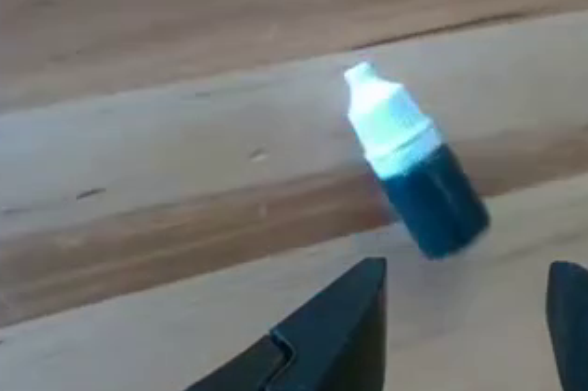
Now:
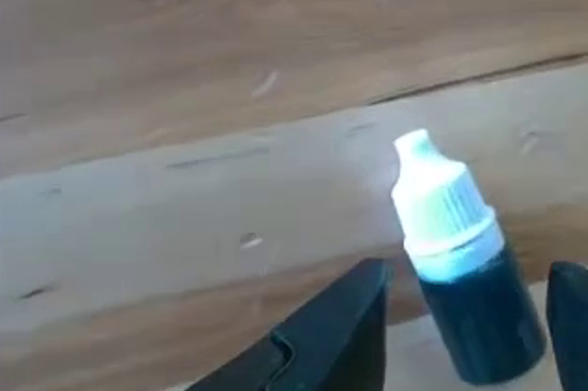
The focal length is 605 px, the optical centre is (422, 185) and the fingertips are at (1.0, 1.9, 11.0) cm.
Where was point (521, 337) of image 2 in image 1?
[462, 216]
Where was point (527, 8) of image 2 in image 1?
out of view
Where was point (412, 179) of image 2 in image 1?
[360, 99]
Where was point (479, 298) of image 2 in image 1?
[425, 184]
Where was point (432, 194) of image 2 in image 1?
[377, 108]
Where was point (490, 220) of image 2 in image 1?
[427, 124]
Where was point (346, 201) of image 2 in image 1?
[330, 125]
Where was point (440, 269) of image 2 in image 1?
[390, 166]
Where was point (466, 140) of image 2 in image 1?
[426, 81]
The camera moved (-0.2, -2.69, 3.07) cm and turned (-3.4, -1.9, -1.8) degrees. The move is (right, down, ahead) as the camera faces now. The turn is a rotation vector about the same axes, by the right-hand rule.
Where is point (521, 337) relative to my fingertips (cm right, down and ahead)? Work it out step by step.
Same point in image 1: (462, 216)
Lens distortion: small
Without the rotation = (462, 216) rotated by (3.4, 1.9, 1.8) degrees = (482, 182)
Disparity in y = 182 - 337 = -155 px
Pixels from centre = 182 - 185 = -3 px
Depth = (focal length * move down - pixels from centre * move ahead) / disparity = (605 * (-2.69) - (-3) * 3.07) / (-155) = (-1627.45 - (-9.21)) / (-155) = -1618.24 / (-155) = 10.4 cm
Right of the camera = (x - centre x) * depth / focal length = (521 - 422) * 10.4 / 605 = 1.7 cm
Down from the camera = (y - centre y) * depth / focal length = (337 - 185) * 10.4 / 605 = 2.6 cm
Offset = (right, down, depth) - fingertips = (1.7, 2.6, 10.4) - (1.0, 1.9, 11.0) = (0.7, 0.7, -0.6) cm
Between the fingers? yes
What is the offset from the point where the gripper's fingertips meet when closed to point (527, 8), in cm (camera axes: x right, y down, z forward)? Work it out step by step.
Same point in image 1: out of view, so can't triangulate
Estimated depth: about 12.1 cm
Right of the camera = (x - centre x) * depth / focal length = (527 - 422) * 12.1 / 605 = 2.1 cm
Down from the camera = (y - centre y) * depth / focal length = (8 - 185) * 12.1 / 605 = -3.5 cm
Offset = (right, down, depth) - fingertips = (2.1, -3.5, 12.1) - (1.0, 1.9, 11.0) = (1.1, -5.4, 1.1) cm
Between the fingers? no
